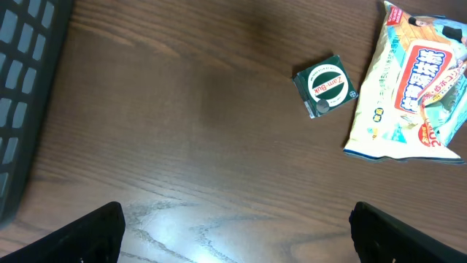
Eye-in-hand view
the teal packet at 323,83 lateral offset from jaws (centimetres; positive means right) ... 11.4
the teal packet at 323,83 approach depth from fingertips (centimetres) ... 23.1
